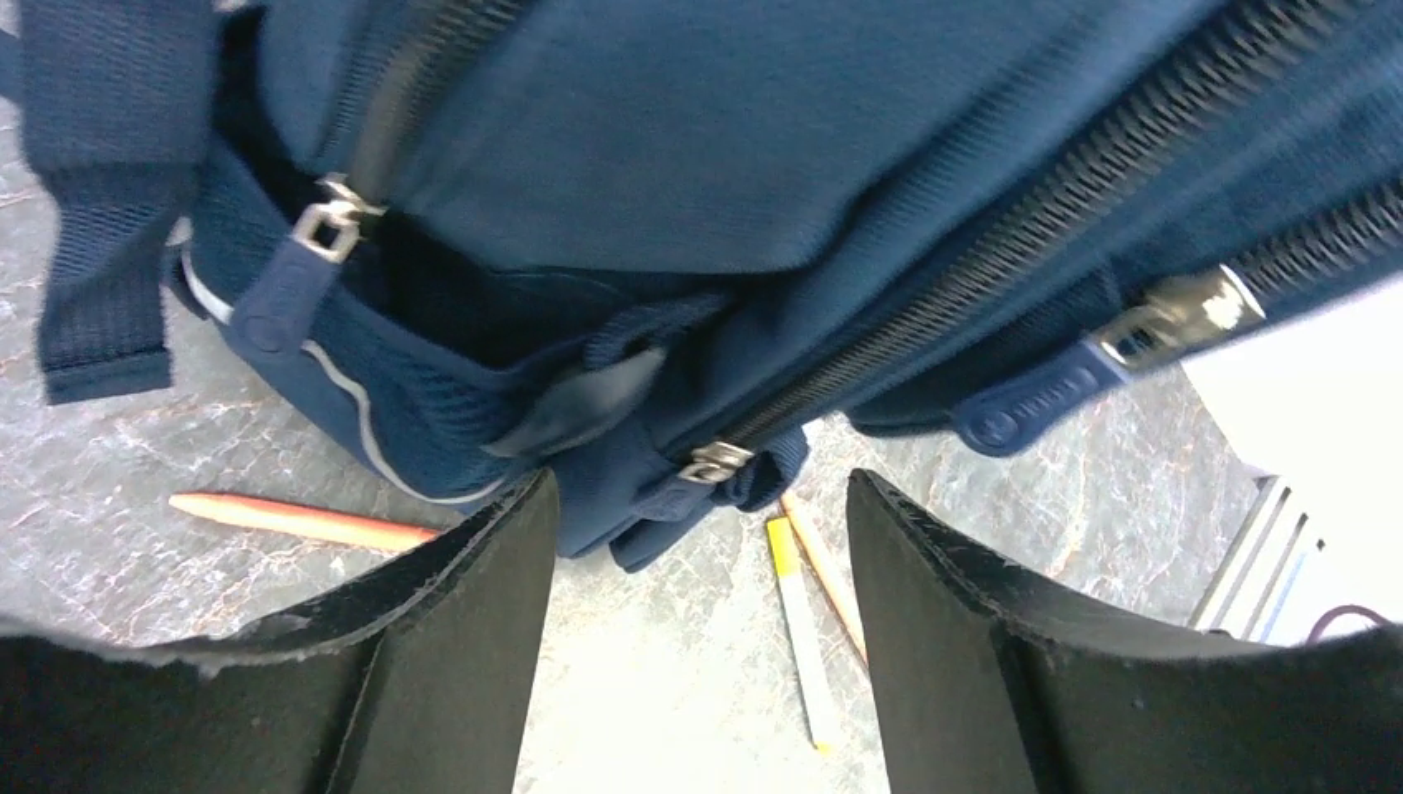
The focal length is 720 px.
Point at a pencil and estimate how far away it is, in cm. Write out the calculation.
Position in the image: (816, 693)
Edges: (776, 520), (828, 749)
Size in the image = √((828 − 776)² + (749 − 520)²) = 235 px
Real size ≈ 12.1 cm
Depth = focal length × real size / size in the image = 720 × 12.1 / 235 = 37.1 cm
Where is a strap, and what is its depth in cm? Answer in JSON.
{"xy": [133, 199], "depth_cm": 11.0}
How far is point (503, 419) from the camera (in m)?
0.142
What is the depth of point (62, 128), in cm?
9.7
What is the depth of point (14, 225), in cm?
27.6
